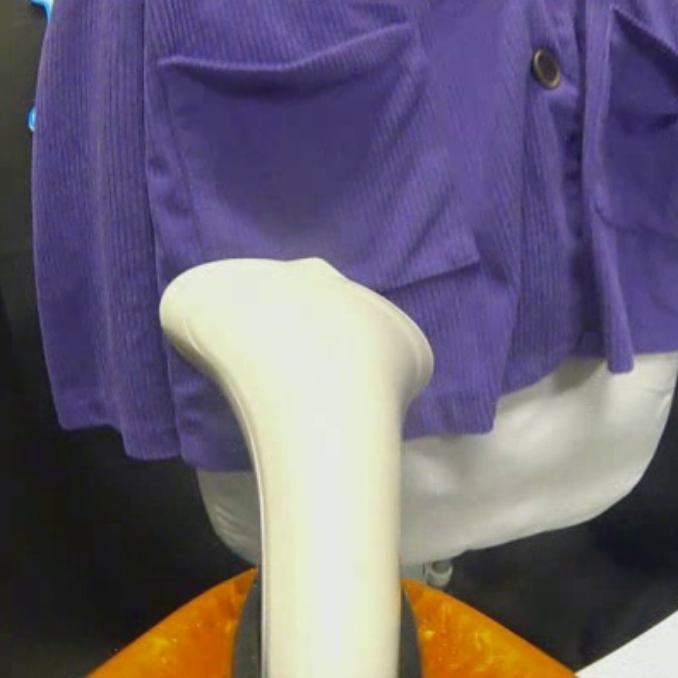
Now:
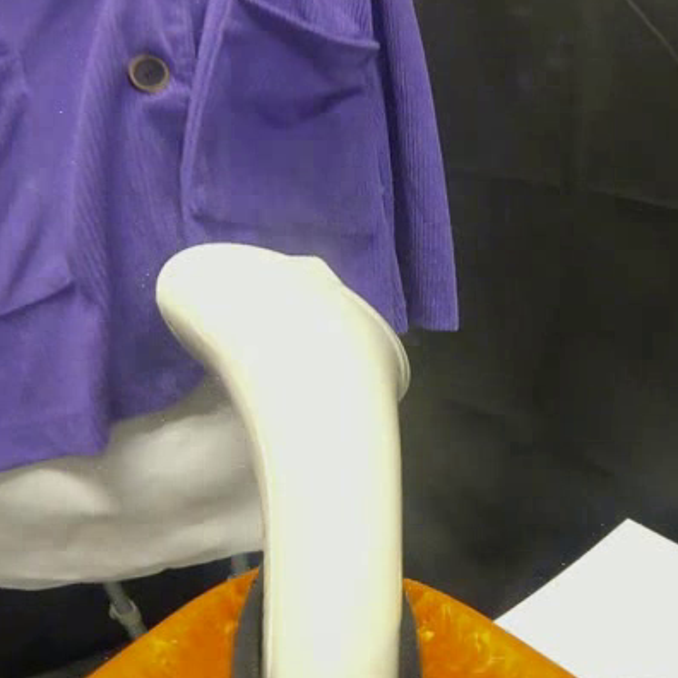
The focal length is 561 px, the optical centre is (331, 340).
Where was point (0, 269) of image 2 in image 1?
[396, 241]
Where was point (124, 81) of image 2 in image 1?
[531, 72]
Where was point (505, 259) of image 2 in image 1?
out of view
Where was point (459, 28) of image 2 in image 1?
hidden
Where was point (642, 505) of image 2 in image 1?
out of view
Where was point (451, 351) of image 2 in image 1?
hidden
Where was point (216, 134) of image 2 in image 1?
[601, 136]
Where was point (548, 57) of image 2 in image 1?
out of view
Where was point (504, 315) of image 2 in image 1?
out of view
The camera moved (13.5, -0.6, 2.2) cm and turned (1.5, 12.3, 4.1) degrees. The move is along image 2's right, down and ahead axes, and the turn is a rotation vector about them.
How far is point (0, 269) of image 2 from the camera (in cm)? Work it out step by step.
Same point in image 1: (396, 241)
Lens distortion: too large to triangulate
Depth by eye ~ 23.5 cm
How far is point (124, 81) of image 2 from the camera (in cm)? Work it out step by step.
Same point in image 1: (531, 72)
Lens distortion: too large to triangulate
Depth by eye ~ 23.3 cm
